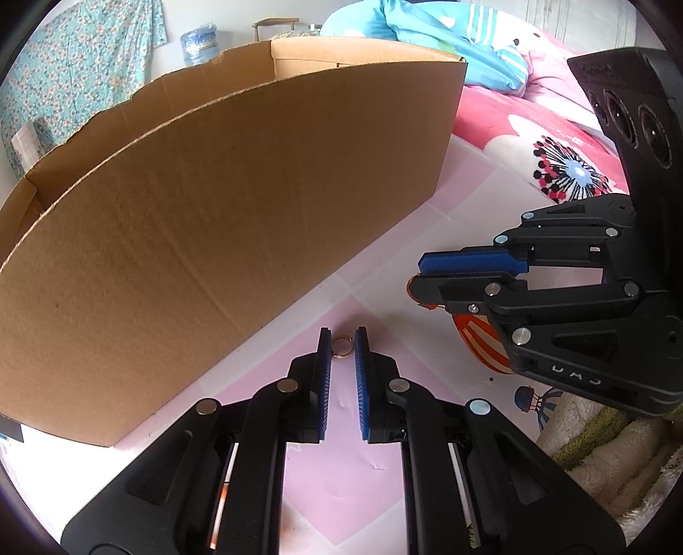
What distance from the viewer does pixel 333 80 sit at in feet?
0.207

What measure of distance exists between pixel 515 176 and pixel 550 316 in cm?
21.4

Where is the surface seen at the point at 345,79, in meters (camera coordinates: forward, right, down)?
(0.066, 0.001, -0.060)

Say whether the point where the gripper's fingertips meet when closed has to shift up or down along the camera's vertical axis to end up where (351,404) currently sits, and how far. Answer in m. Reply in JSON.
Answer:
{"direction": "down", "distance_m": 0.027}

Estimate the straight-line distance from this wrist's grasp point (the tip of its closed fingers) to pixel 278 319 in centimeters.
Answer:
3.6

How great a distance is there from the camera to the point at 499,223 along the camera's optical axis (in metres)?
0.180

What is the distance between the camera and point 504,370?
4.58 inches

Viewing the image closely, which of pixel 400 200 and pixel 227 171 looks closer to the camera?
pixel 227 171

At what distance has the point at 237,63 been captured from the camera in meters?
0.189

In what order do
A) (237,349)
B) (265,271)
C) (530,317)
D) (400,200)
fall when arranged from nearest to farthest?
(530,317) → (265,271) → (237,349) → (400,200)

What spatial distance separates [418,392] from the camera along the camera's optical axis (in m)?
0.072

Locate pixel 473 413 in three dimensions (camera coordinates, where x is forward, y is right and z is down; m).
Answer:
(0.061, 0.037, 0.041)

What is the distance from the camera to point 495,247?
0.117 meters

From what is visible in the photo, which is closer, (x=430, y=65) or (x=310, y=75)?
(x=310, y=75)

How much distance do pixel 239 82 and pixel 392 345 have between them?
0.283m

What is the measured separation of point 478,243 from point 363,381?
5.37 inches

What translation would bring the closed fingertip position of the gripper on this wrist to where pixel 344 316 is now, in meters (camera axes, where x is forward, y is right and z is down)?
(0.007, 0.001, -0.011)

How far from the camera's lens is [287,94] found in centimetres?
5.7

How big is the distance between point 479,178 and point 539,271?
106mm

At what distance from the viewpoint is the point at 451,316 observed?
0.448 ft

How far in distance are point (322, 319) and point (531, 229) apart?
12.2cm

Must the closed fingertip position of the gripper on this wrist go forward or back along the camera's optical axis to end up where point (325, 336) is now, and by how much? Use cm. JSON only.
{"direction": "back", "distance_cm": 2.0}

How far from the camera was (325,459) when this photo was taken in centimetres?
9.6

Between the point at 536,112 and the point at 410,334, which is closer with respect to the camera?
the point at 410,334

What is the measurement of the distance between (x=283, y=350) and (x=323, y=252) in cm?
5.4

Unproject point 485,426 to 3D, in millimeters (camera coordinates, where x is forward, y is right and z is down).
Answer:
(55, 39, 42)

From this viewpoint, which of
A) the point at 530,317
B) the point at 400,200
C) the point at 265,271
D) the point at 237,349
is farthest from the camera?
the point at 400,200
